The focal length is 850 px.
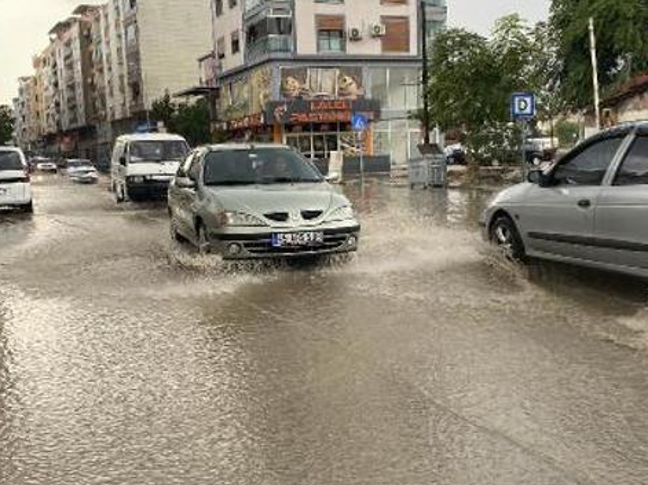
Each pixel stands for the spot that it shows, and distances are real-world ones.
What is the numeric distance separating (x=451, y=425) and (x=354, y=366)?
129 centimetres

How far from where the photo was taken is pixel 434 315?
705cm

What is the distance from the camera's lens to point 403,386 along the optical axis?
16.5 feet

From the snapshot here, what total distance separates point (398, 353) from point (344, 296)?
7.42ft

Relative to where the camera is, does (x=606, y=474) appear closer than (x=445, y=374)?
Yes

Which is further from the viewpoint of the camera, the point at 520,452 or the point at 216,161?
the point at 216,161

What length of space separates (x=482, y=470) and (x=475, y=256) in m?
6.94

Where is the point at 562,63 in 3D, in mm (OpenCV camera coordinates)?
(10415, -7826, 36747)

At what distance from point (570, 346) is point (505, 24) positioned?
2406 cm

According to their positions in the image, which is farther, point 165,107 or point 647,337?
point 165,107

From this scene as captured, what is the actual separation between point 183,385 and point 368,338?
160 centimetres

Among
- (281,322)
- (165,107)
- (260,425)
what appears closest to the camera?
(260,425)

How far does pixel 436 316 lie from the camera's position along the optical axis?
6.99m

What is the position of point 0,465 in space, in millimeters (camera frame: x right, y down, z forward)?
(-1518, 1046, 4010)

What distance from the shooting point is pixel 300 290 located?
8418 millimetres

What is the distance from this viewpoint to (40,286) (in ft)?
30.7

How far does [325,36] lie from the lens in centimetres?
4955

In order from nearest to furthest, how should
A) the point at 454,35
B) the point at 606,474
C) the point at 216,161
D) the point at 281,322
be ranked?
1. the point at 606,474
2. the point at 281,322
3. the point at 216,161
4. the point at 454,35

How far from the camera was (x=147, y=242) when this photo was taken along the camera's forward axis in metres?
13.3

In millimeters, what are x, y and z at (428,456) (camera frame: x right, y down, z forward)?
(485, 993, 3925)

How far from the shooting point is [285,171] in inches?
432

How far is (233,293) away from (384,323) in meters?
2.09

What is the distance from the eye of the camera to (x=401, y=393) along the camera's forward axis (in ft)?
16.1
